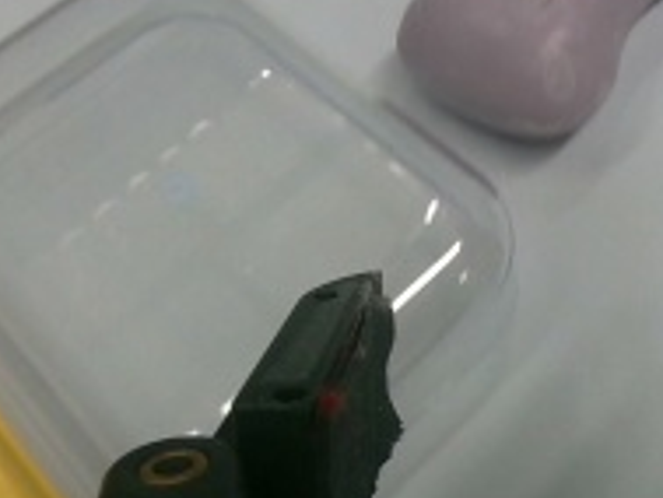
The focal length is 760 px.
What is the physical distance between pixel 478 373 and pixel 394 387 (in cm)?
1.8

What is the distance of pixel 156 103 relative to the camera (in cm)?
21.0

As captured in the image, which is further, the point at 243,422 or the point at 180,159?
the point at 180,159

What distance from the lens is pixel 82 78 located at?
220 mm

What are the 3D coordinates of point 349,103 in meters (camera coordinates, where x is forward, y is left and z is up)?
(0.197, -0.005, 0.036)

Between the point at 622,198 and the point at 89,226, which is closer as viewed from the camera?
the point at 622,198

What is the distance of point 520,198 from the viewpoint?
17.3 cm

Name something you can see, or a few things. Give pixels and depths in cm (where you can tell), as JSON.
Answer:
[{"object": "lilac soap bar", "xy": [566, 8], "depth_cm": 15.8}, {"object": "clear lid", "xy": [208, 208]}]

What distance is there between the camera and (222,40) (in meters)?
0.217

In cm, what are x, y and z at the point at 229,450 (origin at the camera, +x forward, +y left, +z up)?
(7.5, 0.9, -1.9)

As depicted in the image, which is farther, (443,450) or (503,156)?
(503,156)

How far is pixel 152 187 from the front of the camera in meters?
0.198

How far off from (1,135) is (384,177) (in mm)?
101

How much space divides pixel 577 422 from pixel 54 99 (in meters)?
0.157

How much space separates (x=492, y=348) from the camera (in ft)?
0.517

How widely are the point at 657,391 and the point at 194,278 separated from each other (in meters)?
0.106

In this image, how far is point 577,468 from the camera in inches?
5.59

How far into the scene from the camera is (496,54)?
16.0 centimetres
